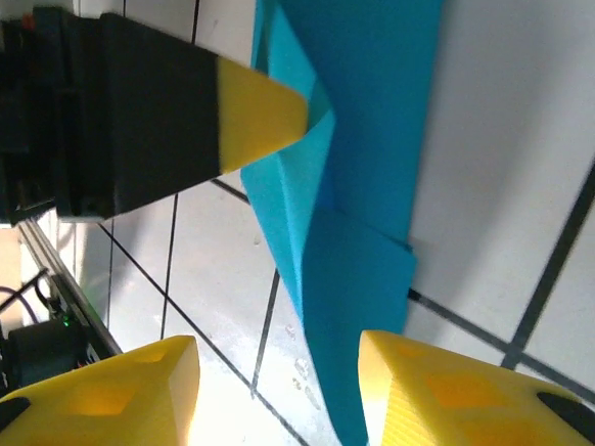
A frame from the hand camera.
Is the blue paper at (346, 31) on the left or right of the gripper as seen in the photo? My answer: right.
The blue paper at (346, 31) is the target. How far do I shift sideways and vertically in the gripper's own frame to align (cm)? Move the gripper 2.7 centimeters right and 6.3 centimeters up.
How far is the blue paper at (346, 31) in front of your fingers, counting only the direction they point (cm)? 9.8 centimeters or so.
